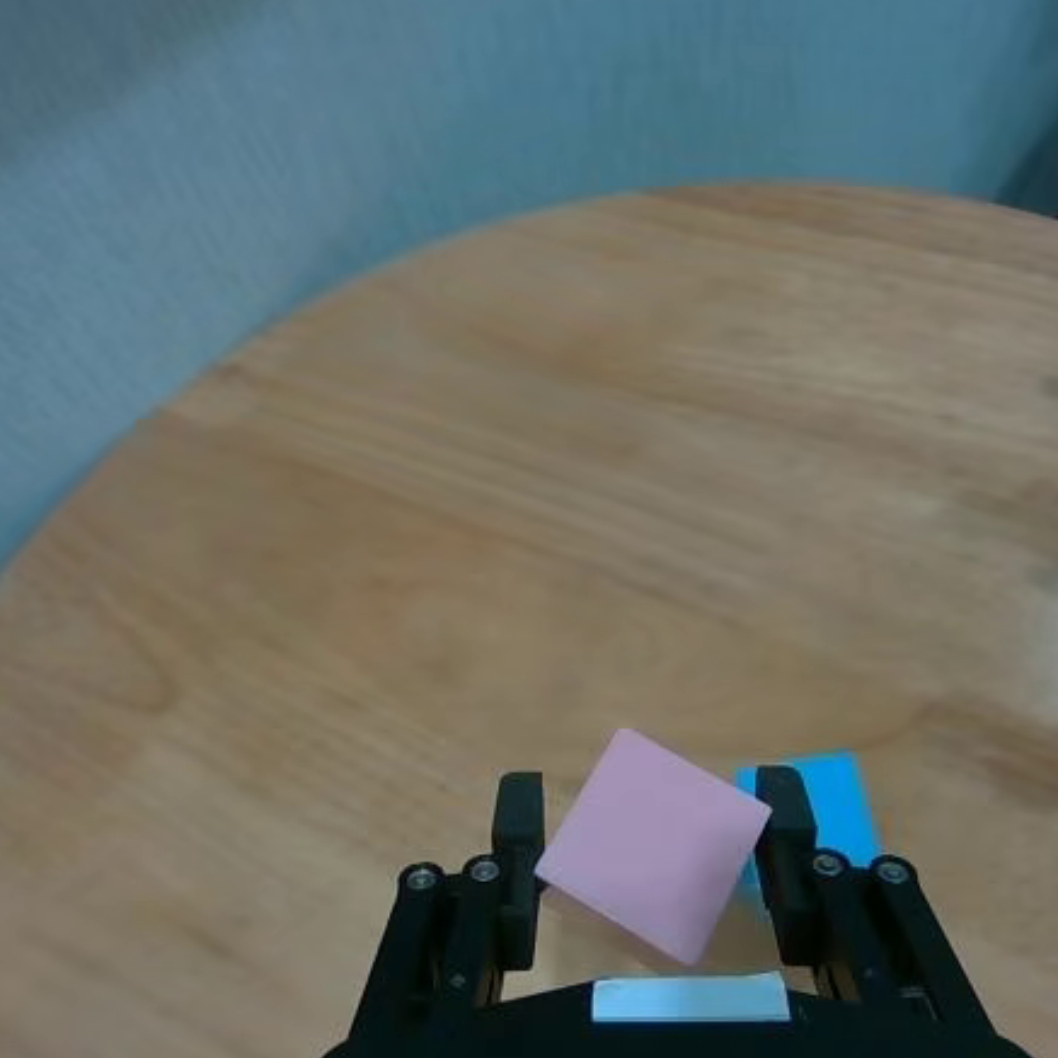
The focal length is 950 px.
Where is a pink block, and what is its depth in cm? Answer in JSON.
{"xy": [652, 848], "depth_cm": 15.8}
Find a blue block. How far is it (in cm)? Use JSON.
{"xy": [834, 778], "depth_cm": 23.4}
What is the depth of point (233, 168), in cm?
39.6
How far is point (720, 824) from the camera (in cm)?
16.0
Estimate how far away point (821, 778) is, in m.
0.234
